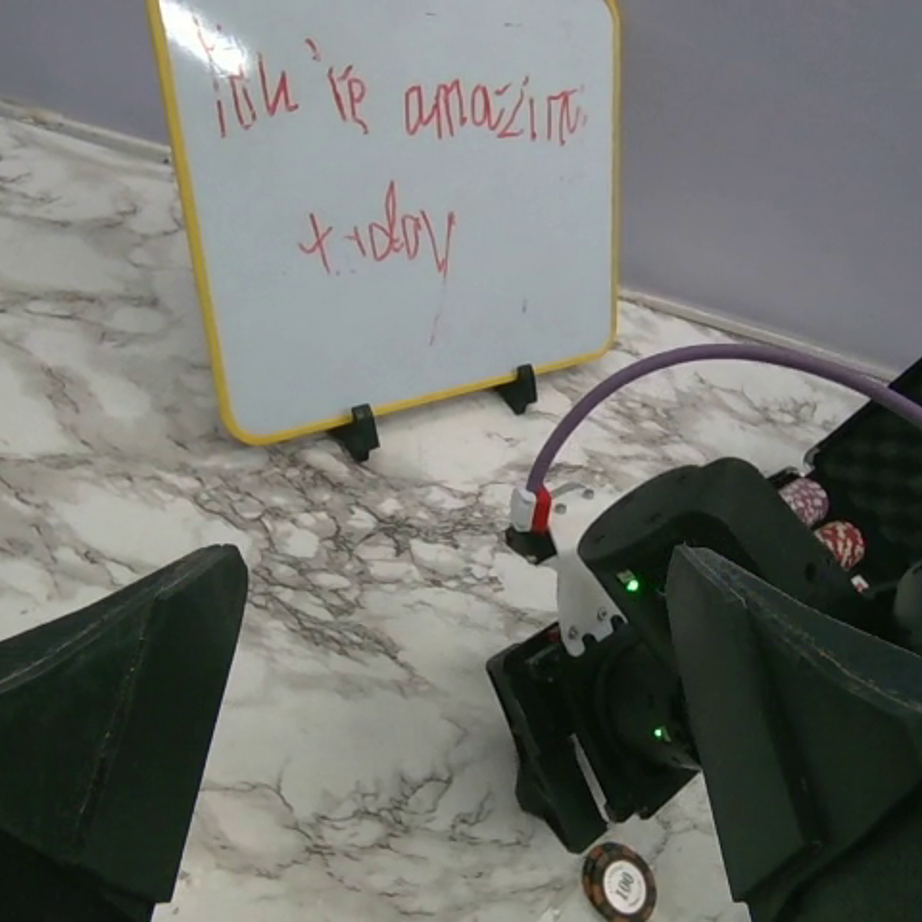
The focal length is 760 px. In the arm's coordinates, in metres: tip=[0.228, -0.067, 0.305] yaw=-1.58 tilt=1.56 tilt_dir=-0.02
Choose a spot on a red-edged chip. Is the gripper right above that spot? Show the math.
Red-edged chip: pixel (621, 888)
Where the gripper would land: (261, 868)
Error right in the image ~ 0.198 m
Error up in the image ~ 0.003 m
Image right, in the arm's axes = (cos(yaw), sin(yaw)) = (cos(-1.58), sin(-1.58)) = (-0.009, -1.000)
Image up, in the arm's axes = (-sin(yaw), cos(yaw)) = (1.000, -0.009)
Move = error right * image right + error up * image up = 0.198 * (-0.009, -1.000) + 0.003 * (1.000, -0.009) = (0.001, -0.198) m
Goal = tip + move = (0.228, -0.067) + (0.001, -0.198) = (0.229, -0.265) m
Distance to move = sqrt(0.001**2 + (-0.198)**2) = 0.198 m
Lined up (within 0.02 m)? 0.198 >= 0.02, so no
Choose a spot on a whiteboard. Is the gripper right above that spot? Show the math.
Whiteboard: pixel (398, 164)
Where the gripper would land: (261, 868)
Error right in the image ~ -0.003 m
Error up in the image ~ 0.385 m
Image right, in the arm's axes = (cos(yaw), sin(yaw)) = (cos(-1.58), sin(-1.58)) = (-0.009, -1.000)
Image up, in the arm's axes = (-sin(yaw), cos(yaw)) = (1.000, -0.009)
Move = error right * image right + error up * image up = -0.003 * (-0.009, -1.000) + 0.385 * (1.000, -0.009) = (0.385, 0.000) m
Goal = tip + move = (0.228, -0.067) + (0.385, 0.000) = (0.613, -0.067) m
Distance to move = sqrt(0.385**2 + 0.000**2) = 0.385 m
Lined up (within 0.02 m)? 0.385 >= 0.02, so no
